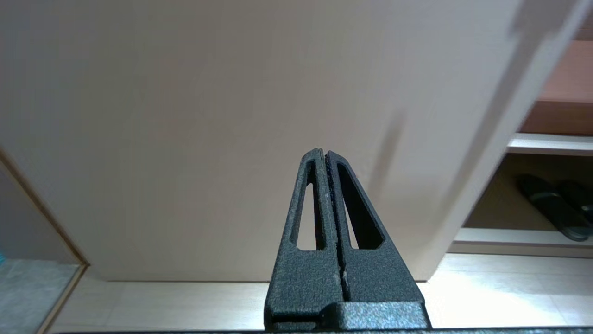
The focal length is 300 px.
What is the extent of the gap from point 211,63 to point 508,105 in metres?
0.50

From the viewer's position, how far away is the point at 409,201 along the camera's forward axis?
0.66 m

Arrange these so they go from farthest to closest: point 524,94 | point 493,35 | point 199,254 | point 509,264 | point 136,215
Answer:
point 509,264 → point 199,254 → point 136,215 → point 524,94 → point 493,35

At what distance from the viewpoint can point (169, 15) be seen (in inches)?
16.10

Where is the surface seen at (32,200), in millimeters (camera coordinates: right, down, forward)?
(-609, 67, 687)

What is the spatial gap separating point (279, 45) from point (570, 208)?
3.689 ft

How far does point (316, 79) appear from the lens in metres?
0.47

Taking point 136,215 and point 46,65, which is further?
point 136,215

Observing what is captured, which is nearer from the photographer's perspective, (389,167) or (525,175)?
(389,167)

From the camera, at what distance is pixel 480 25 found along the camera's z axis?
1.401ft

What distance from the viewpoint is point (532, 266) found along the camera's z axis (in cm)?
93.9

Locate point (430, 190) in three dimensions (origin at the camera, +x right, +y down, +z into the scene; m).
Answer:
(0.282, 0.041, 0.641)

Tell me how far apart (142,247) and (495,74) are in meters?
0.82

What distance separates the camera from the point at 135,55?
443 millimetres

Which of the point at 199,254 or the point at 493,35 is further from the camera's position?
the point at 199,254

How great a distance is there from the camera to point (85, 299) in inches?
32.09

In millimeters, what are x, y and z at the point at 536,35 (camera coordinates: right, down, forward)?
(348, -198, 439)

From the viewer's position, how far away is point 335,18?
416 mm

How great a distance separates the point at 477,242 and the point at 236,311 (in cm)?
75.2

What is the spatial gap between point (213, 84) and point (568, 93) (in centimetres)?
77.6

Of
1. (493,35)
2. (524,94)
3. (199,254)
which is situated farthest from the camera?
(199,254)

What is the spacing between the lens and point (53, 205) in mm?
645

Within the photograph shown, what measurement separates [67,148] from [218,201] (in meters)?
0.29
